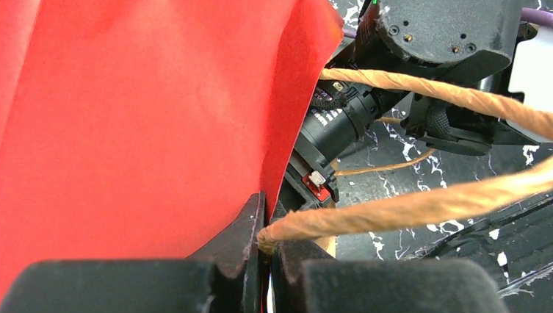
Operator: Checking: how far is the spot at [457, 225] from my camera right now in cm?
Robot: 35.2
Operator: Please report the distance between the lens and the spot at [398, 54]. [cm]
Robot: 14.8
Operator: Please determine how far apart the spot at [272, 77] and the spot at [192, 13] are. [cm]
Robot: 5.7
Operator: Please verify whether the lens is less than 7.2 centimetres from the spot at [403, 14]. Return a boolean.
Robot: false
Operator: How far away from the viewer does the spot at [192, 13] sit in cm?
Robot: 17.5
